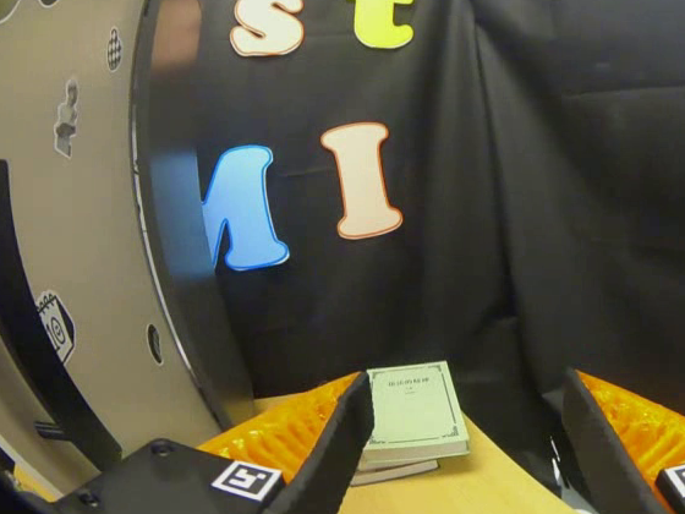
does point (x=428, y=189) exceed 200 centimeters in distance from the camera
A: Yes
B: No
B
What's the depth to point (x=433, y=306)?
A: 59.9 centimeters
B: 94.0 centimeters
B
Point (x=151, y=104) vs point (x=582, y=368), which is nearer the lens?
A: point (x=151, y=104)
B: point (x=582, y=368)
A
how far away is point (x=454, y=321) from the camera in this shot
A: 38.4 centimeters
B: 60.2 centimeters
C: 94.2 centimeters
C
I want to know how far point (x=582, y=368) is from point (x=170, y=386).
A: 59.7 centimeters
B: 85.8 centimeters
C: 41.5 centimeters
B
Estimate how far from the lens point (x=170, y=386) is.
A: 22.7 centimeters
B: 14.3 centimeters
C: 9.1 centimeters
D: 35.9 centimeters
D
